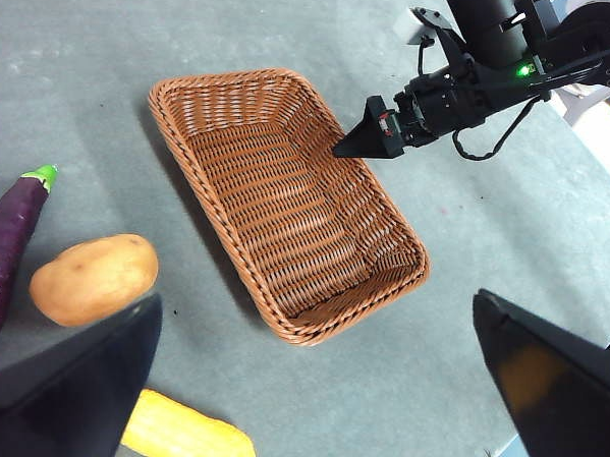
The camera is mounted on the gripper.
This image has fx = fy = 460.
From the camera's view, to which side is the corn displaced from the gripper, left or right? left
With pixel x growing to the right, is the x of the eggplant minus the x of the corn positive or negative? negative
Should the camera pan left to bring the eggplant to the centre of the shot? yes
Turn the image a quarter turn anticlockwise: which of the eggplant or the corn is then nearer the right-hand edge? the corn
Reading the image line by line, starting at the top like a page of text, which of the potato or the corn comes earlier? the potato
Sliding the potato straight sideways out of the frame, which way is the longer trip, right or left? right
